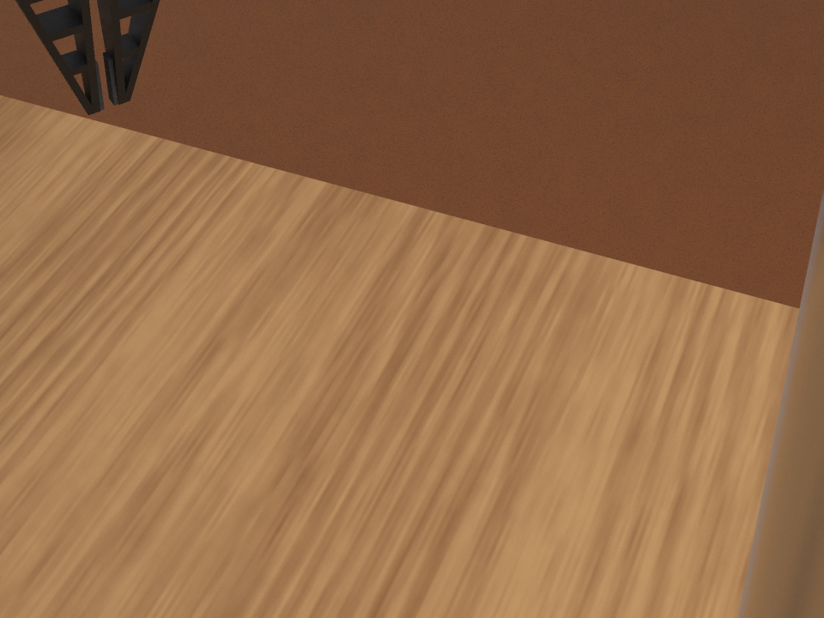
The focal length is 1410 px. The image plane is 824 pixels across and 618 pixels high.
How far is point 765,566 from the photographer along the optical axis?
142mm

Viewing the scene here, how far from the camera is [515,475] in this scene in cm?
70.0

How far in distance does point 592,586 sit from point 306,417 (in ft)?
0.564

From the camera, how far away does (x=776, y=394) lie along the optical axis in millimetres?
746

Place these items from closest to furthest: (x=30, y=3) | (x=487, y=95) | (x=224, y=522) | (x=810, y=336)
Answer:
(x=810, y=336) → (x=30, y=3) → (x=224, y=522) → (x=487, y=95)

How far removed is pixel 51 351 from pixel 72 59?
13.00 inches

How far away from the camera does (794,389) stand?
130 mm

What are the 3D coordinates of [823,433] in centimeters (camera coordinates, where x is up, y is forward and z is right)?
(-1.1, 12.4, 3.6)

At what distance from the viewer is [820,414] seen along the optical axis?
0.123 meters

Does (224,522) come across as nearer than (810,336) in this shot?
No

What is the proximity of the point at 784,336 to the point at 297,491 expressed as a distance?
28.6 cm

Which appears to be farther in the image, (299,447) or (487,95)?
(487,95)

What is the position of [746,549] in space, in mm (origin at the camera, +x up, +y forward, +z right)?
(-114, 670, 159)

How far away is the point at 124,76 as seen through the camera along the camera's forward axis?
1.532ft

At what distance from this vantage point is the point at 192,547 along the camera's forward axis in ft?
2.174

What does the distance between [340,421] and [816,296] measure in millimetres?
609

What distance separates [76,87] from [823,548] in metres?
0.373

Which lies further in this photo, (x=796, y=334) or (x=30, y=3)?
(x=30, y=3)

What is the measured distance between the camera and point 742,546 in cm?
67.1

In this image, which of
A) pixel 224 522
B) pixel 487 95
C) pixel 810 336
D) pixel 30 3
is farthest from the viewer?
pixel 487 95

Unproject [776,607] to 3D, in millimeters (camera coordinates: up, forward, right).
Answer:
(-29, 139, 36)

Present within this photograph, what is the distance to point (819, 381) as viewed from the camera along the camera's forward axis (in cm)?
12.3
